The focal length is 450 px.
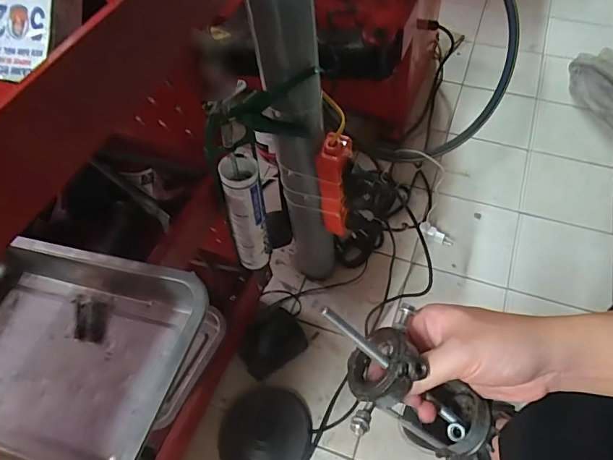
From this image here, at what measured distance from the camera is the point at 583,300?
86.5 centimetres

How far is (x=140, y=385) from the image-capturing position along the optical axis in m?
0.433

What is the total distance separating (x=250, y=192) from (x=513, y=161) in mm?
800

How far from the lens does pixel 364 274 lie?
94.9cm

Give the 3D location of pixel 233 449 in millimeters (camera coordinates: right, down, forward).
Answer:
(-122, 373, 768)

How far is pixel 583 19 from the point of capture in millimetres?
1411

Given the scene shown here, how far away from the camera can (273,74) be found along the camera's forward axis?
1.776 ft

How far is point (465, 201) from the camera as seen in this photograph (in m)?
1.029

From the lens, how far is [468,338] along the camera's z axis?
0.898 feet

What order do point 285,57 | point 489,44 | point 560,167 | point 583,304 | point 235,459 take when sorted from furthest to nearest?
point 489,44 → point 560,167 → point 583,304 → point 235,459 → point 285,57

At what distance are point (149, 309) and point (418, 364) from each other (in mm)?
307

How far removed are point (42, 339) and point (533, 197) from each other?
98.5cm

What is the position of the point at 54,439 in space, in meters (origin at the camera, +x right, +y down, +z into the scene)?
(-0.227, 0.189, 0.419)

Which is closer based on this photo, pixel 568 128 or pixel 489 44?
pixel 568 128

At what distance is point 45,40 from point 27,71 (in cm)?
2.0

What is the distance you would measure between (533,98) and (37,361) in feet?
4.214

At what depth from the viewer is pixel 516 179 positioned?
1058 millimetres

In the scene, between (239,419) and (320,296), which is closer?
(239,419)

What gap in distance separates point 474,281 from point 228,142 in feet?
2.054

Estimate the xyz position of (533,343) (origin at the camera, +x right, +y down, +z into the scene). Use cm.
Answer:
(14.1, 7.1, 26.9)

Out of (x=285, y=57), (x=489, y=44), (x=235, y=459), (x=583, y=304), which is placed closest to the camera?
(x=285, y=57)

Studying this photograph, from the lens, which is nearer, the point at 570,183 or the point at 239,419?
the point at 239,419

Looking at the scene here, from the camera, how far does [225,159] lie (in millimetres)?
570
